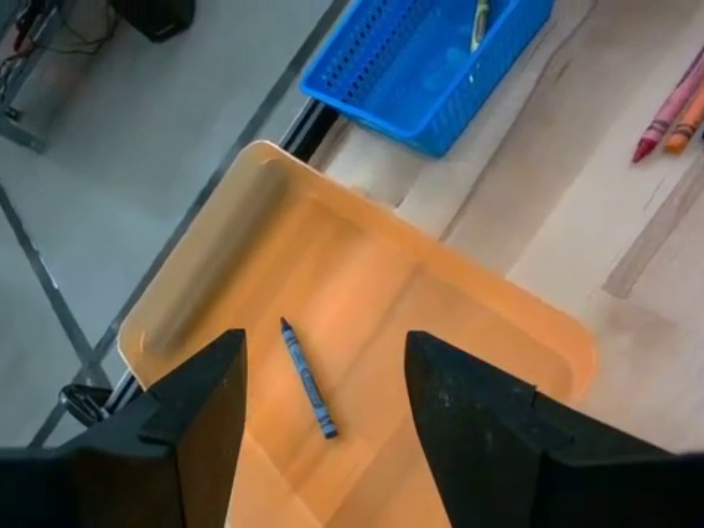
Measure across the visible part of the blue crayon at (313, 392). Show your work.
Actual size ≈ 9.0 cm
Edge pixels: (282, 317), (332, 438)
Size in the image = √((332 - 282)² + (438 - 317)²) = 131 px
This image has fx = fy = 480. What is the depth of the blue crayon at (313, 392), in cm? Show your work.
Depth = focal length · actual size / size in the image = 480 · 9.0 / 131 = 33.0 cm
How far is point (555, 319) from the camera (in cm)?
24.8
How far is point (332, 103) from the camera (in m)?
0.317
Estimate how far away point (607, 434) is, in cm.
6.2
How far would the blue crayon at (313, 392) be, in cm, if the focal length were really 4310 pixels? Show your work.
Depth = focal length · actual size / size in the image = 4310 · 9.0 / 131 = 296.1 cm
